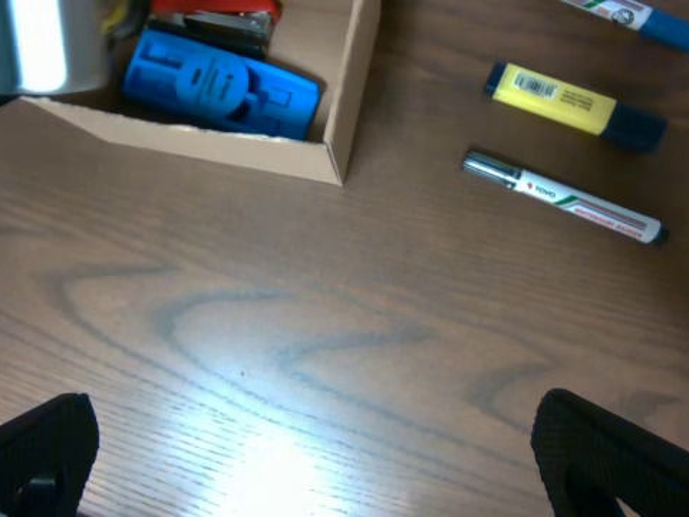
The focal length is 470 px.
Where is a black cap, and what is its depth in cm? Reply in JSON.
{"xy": [635, 129], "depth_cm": 30.1}
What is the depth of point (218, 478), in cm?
33.9
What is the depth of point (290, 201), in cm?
34.6
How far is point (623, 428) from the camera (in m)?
0.074
